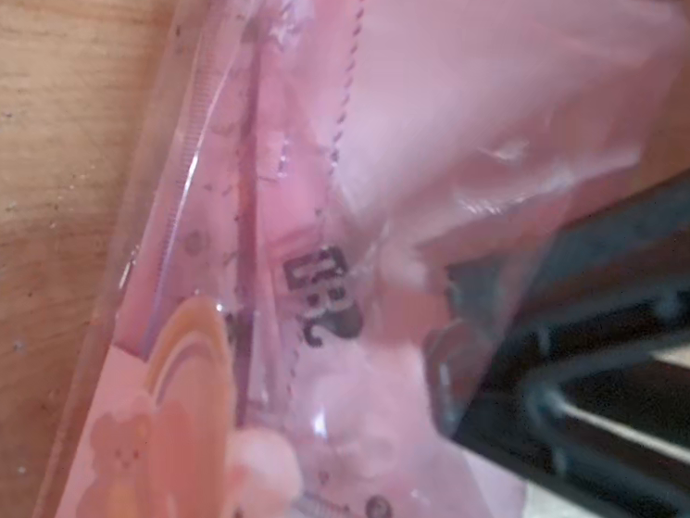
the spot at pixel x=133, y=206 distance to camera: 0.122 m.
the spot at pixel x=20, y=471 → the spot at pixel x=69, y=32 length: 0.084 m.
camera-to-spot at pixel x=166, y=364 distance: 0.120 m.
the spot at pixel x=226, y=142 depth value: 0.128 m.
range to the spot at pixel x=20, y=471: 0.112 m.
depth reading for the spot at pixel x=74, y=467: 0.114 m.
